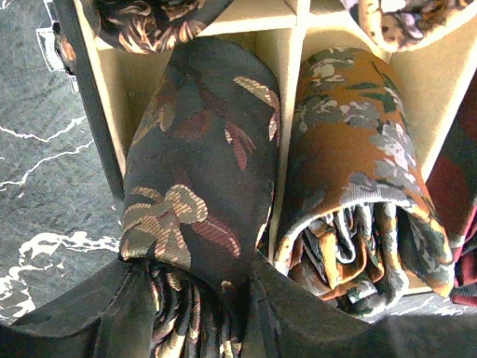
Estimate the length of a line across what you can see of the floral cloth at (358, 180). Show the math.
Actual size ≈ 4.1 cm
Endpoints: (284, 202), (417, 163)
Apparent size = √((417 - 284)² + (202 - 163)²) = 139 px
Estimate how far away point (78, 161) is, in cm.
19.7
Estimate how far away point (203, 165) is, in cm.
11.2
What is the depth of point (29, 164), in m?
0.194
